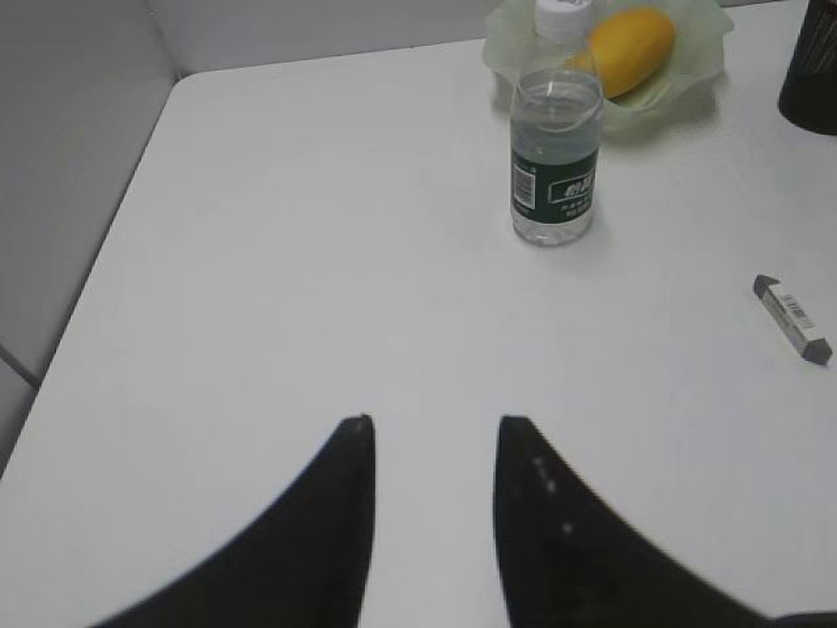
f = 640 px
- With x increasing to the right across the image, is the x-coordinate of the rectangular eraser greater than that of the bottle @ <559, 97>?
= yes
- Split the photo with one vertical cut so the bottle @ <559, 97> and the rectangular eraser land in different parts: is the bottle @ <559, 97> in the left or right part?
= left
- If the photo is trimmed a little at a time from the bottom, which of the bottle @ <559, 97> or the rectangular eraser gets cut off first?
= the rectangular eraser
